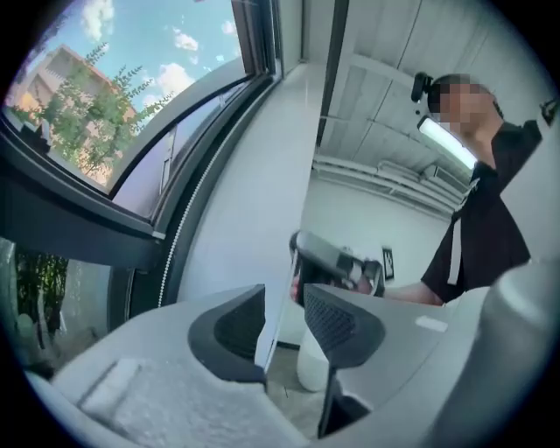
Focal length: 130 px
camera range gap the point at (261, 156) over the point at (332, 322): 10.4in
the point at (367, 292) distance from viewpoint: 6.0in
the point at (227, 263) → the point at (367, 292) length: 9.9in
spatial distance the point at (208, 153) to the point at (261, 156): 5.4in
